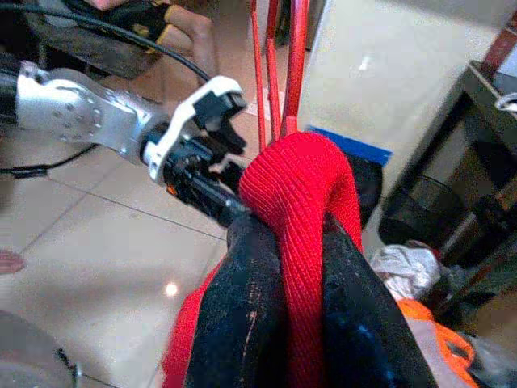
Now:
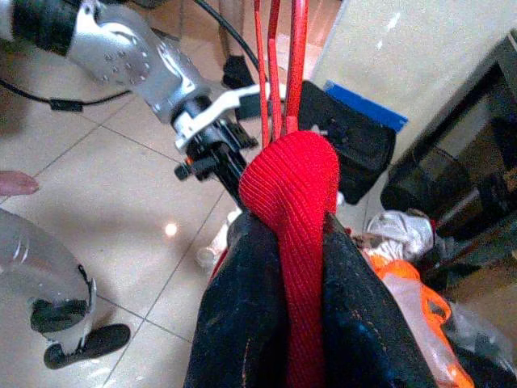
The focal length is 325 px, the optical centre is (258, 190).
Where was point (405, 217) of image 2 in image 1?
[406, 249]
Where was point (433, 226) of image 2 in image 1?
[436, 256]
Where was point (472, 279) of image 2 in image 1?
[488, 310]
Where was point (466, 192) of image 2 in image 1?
[462, 218]
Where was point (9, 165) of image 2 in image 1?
out of view
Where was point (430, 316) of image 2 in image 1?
[452, 359]
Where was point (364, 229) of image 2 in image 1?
hidden
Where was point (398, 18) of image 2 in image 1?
[367, 61]
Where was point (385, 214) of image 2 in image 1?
[385, 249]
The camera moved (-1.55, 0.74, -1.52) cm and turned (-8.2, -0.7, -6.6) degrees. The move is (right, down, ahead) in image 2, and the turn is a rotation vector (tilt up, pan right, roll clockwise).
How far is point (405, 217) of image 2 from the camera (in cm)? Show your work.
In image 1: (406, 249)
Lens distortion: small
With the camera's turn undone = (406, 249) rotated by (8.2, 0.7, 6.6) degrees = (403, 219)
Disparity in x = 403 - 405 = -2 px, too small to triangulate
Estimated depth ≈ 108.9 cm
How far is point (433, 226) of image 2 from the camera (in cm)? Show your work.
In image 1: (436, 256)
Lens distortion: small
With the camera's turn undone = (436, 256) rotated by (8.2, 0.7, 6.6) degrees = (431, 229)
Disparity in y = 229 - 226 = 3 px, too small to triangulate
Estimated depth ≈ 106.9 cm
